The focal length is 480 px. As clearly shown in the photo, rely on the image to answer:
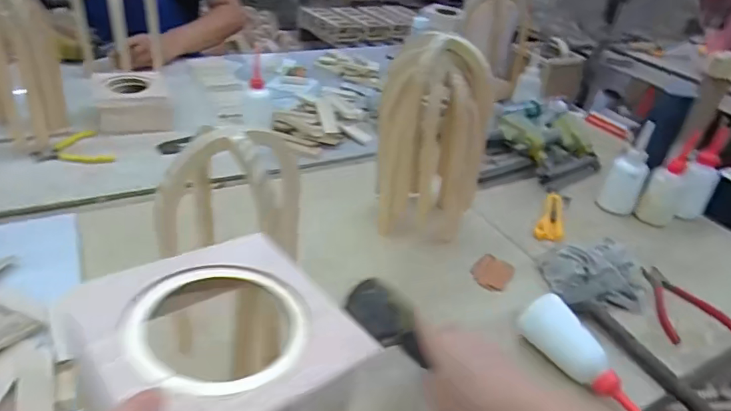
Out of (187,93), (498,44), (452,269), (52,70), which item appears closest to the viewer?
(452,269)

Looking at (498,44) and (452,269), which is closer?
(452,269)

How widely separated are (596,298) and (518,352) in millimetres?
153

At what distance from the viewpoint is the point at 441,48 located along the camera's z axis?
1.995ft

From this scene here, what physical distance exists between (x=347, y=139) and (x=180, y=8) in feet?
2.636

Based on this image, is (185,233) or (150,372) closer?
(150,372)

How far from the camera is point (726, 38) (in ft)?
5.384

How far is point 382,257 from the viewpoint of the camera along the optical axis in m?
0.688

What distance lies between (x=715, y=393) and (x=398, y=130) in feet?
3.700

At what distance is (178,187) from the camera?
433mm

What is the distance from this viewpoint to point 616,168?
86.1 centimetres

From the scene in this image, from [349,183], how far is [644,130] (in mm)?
514

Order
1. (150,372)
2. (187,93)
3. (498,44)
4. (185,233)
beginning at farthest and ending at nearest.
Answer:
1. (498,44)
2. (187,93)
3. (185,233)
4. (150,372)

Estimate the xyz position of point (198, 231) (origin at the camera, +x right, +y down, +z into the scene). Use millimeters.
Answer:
(-193, 30, 557)

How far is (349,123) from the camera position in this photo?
1.053 meters

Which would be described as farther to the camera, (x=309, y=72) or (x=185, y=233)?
(x=309, y=72)

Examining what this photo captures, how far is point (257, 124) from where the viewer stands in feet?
3.284

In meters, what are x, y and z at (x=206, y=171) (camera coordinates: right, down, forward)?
(-0.173, -0.037, 0.524)

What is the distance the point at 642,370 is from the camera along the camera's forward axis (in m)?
0.585

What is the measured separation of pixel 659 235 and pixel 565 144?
251 mm

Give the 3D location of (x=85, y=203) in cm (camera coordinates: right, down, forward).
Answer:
(-44.7, -0.3, 77.0)

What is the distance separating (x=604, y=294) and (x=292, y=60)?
1.016 m

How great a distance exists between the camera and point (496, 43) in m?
1.259
